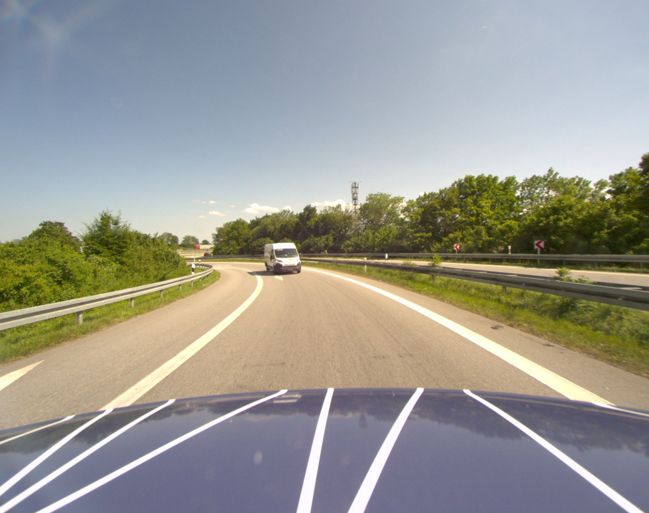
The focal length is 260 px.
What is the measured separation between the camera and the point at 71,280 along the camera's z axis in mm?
10728

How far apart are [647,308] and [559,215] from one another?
19581 millimetres

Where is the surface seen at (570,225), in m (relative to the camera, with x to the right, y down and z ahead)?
(14.96, -1.85, 15.60)

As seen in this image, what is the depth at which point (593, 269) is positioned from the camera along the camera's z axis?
12990mm

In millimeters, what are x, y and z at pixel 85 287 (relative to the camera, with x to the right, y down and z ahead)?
(-9805, 1282, 11166)

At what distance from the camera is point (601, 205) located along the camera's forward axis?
15.3 meters

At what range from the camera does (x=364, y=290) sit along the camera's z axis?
10814mm

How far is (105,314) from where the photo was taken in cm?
919

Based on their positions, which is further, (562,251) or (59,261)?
(562,251)

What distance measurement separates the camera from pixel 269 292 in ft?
39.7

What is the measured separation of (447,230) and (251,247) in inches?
2066

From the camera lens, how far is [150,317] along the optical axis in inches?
326

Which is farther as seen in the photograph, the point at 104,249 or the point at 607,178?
the point at 607,178

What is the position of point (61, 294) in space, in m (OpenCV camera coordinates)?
(-9.96, 1.43, 10.36)

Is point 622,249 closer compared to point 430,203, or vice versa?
point 622,249

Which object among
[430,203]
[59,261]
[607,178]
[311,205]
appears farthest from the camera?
[311,205]

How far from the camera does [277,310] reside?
8.07 metres

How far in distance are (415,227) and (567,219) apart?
54.3ft

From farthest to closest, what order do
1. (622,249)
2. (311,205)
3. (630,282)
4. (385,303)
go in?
(311,205)
(622,249)
(630,282)
(385,303)

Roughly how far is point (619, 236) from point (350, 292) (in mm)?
15393

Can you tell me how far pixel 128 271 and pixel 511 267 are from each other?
23.0 m

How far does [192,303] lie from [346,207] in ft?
169

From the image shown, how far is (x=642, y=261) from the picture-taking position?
11299 mm
